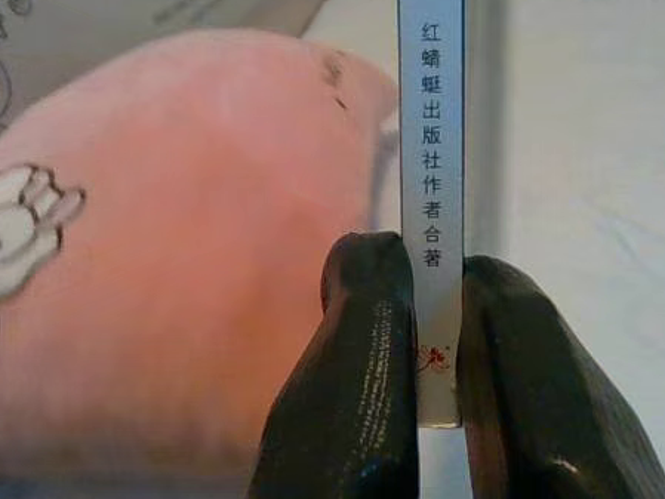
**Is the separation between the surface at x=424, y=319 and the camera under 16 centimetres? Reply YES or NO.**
YES.

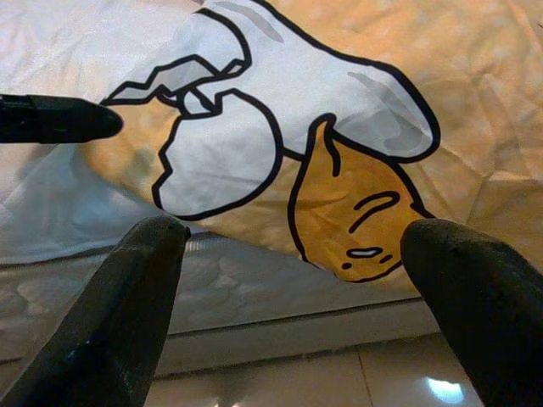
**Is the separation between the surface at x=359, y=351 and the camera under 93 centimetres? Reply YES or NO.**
YES.

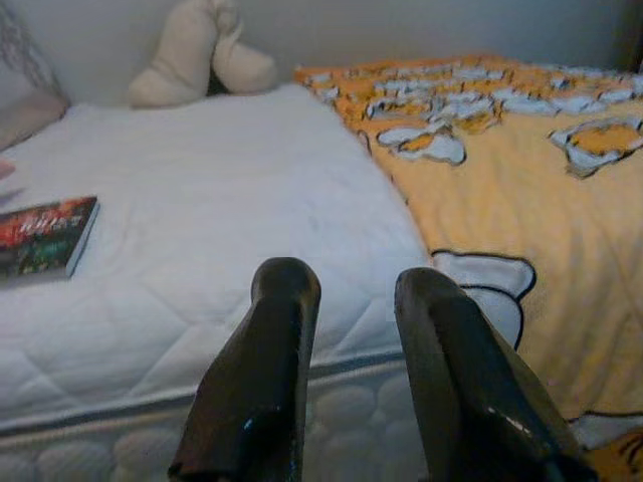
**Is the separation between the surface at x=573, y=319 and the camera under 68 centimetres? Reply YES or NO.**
YES.

